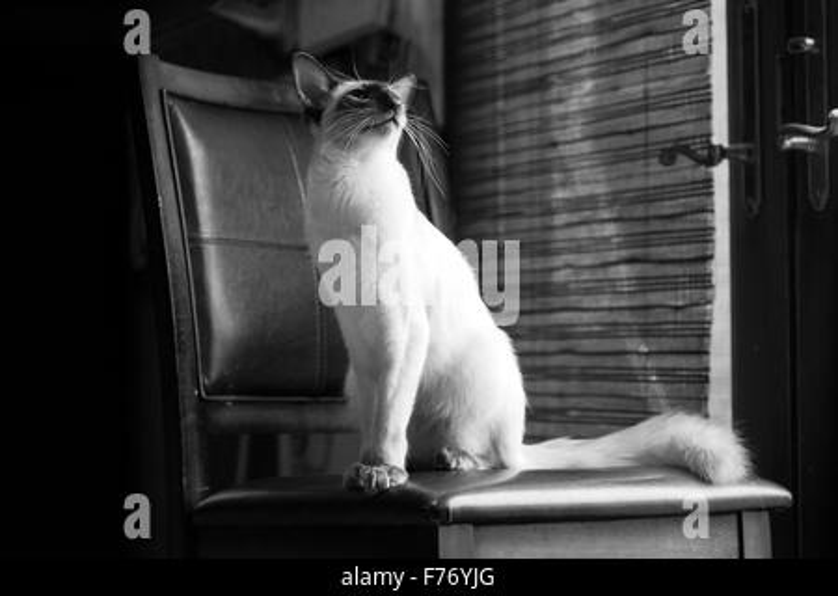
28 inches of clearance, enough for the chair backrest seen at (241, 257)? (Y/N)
Y

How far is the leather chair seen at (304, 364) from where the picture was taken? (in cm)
178.4

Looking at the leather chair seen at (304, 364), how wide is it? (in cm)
37.7

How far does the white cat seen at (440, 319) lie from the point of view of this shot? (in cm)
166.9

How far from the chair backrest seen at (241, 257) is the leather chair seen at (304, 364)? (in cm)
11.4

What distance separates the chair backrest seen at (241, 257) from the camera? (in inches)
69.6

